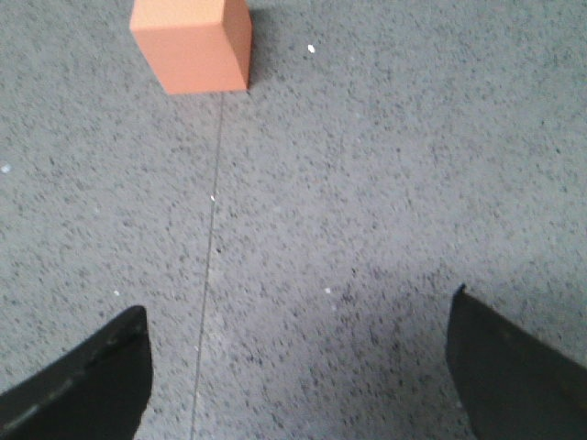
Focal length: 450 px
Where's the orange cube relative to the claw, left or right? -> left
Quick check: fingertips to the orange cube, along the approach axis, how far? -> approximately 20.7 cm
